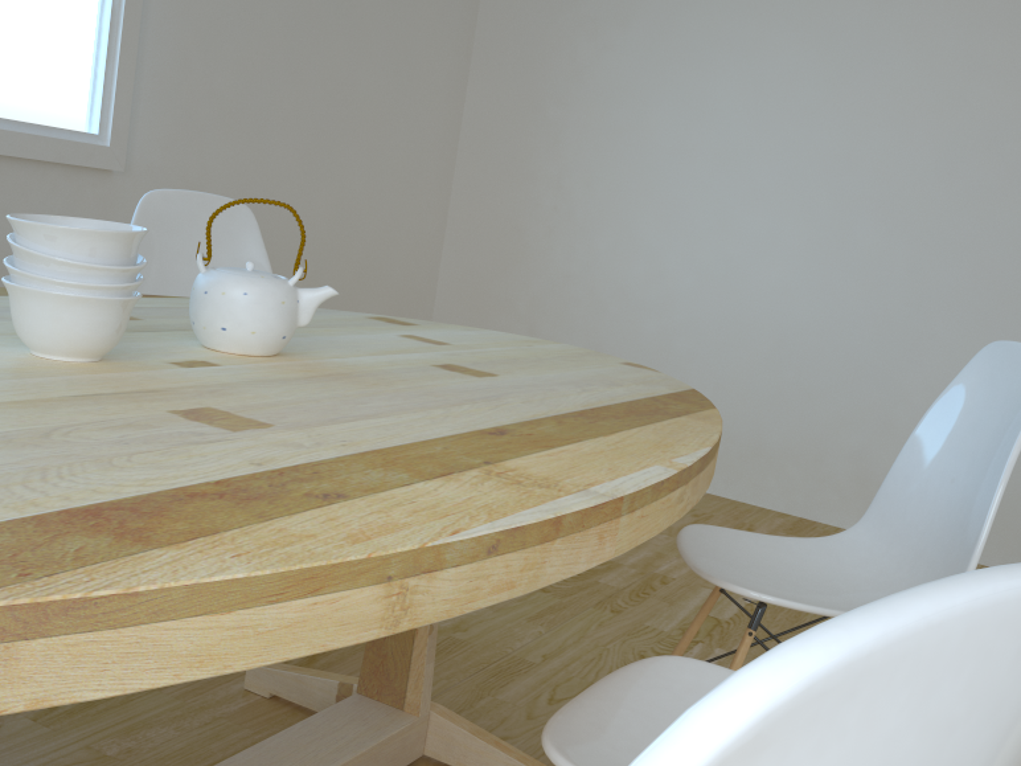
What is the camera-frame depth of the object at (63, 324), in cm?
136.2
